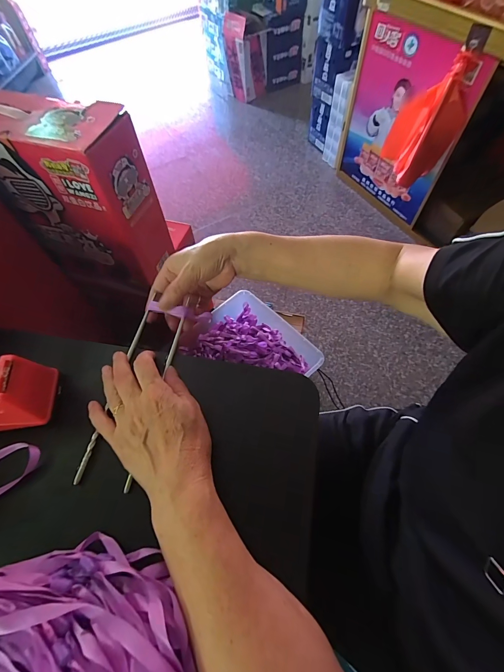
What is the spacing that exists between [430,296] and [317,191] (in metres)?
1.676

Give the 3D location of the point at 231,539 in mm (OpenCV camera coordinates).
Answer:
(-16, 157, 233)

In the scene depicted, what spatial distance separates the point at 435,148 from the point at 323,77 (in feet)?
2.865

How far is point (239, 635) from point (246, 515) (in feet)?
0.767

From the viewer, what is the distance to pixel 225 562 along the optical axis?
0.217 meters

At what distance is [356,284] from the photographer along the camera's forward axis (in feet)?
1.316

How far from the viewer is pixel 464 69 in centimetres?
98.0

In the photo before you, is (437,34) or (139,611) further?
(437,34)

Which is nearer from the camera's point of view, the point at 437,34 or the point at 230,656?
the point at 230,656

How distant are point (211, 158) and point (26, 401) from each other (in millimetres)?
2056

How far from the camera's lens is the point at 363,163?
1594mm

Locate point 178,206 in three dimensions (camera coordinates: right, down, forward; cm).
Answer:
(-42.4, -74.5, 173.0)

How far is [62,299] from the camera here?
617mm

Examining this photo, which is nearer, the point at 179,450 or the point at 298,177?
the point at 179,450

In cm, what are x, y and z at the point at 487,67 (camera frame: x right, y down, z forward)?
(75.0, -85.9, 96.4)

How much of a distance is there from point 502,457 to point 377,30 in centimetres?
168.6

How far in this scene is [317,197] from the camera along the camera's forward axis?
173.6 cm

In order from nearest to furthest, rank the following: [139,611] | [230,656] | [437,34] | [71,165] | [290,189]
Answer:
[230,656] < [139,611] < [71,165] < [437,34] < [290,189]

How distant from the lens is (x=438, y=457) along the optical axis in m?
0.272

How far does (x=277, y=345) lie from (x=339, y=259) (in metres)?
0.445

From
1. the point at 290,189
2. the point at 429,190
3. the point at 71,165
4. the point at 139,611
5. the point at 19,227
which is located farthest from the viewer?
the point at 290,189

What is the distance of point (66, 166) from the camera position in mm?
390

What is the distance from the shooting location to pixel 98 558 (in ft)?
0.807
